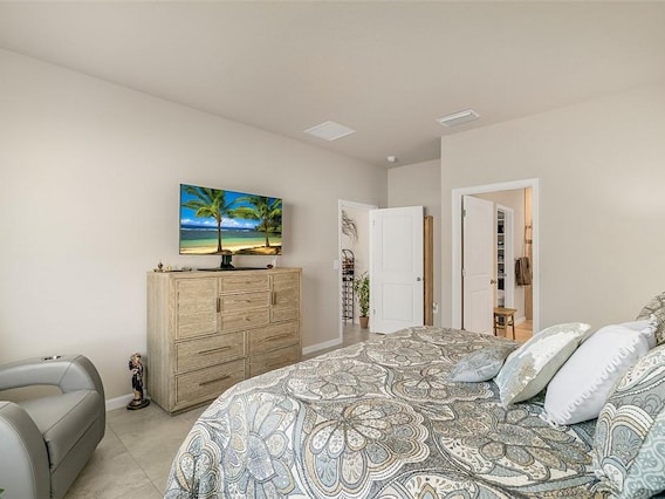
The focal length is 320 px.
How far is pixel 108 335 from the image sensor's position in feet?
9.15

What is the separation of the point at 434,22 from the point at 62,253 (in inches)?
125

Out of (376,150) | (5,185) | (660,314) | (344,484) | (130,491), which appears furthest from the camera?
(376,150)

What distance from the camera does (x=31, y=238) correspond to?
96.8 inches

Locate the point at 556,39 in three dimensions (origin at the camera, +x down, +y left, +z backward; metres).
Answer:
(-1.42, -1.51, -2.14)

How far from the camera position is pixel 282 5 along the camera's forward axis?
1883 millimetres

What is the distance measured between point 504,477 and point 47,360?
2626mm

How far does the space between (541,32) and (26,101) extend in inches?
145

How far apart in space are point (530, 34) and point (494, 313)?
11.9ft

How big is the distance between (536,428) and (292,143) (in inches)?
152

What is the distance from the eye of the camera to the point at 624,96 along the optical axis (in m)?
2.89

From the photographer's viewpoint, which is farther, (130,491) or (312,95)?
(312,95)

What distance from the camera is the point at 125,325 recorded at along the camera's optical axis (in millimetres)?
2885

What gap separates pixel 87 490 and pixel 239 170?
2923mm

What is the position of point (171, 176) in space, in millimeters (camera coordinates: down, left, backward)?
(-712, 1560, -3157)

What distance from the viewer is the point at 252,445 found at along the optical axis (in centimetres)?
126

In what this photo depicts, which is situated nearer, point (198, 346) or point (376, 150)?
point (198, 346)

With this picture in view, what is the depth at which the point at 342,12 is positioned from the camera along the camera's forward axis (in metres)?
1.93

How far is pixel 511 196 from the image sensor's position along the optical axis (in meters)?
5.92

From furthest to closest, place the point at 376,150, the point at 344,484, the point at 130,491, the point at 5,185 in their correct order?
the point at 376,150 > the point at 5,185 > the point at 130,491 > the point at 344,484

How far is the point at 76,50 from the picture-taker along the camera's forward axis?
7.72ft

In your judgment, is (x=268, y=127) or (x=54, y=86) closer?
(x=54, y=86)

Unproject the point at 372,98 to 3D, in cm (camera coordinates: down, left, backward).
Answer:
(-141, -38, -302)
